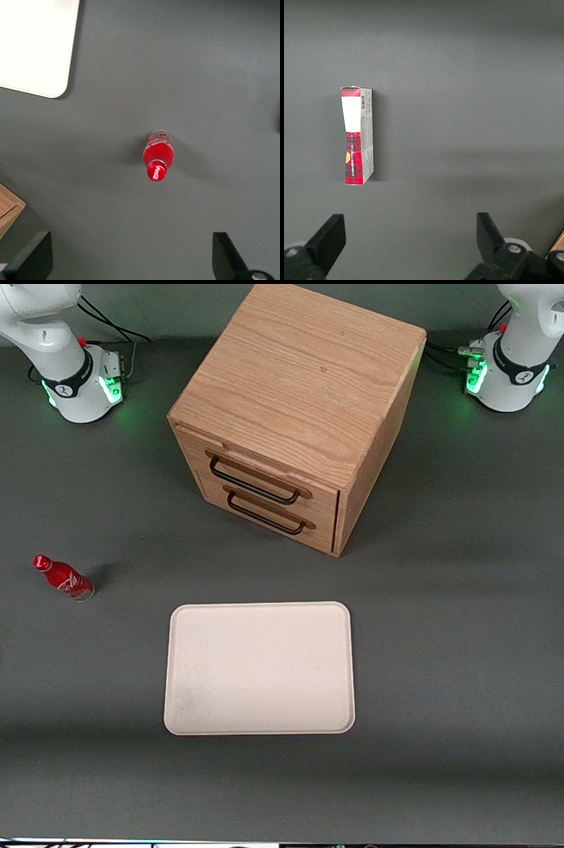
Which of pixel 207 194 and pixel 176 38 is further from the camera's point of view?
pixel 207 194

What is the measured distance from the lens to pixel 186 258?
0.628 m

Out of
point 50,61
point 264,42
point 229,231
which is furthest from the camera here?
point 229,231

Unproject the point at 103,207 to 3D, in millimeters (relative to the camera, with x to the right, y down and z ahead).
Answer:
(-81, 154, 621)

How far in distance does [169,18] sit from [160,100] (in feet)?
0.509

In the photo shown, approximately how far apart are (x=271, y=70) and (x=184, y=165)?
252mm

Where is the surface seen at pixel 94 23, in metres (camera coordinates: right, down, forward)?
(-0.089, -0.226, 0.535)

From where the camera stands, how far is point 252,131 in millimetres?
550

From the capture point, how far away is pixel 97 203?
62.0 centimetres

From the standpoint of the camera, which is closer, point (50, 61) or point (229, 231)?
point (50, 61)

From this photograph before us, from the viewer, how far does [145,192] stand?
602 millimetres

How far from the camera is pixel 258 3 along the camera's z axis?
0.499m

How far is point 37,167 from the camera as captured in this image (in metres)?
0.616

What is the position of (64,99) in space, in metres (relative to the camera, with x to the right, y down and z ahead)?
(-0.158, -0.084, 0.575)

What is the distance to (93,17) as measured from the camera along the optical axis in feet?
1.747

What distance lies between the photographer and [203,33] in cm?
51.9

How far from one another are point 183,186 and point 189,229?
0.104 m

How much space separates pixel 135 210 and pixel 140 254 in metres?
0.114

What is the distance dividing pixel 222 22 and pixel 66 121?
1.210ft

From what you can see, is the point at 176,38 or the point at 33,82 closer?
the point at 176,38

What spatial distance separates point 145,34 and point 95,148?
25.5 cm

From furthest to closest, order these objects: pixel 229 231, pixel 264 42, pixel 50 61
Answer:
pixel 229 231
pixel 50 61
pixel 264 42

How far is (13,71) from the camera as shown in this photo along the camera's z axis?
0.571m
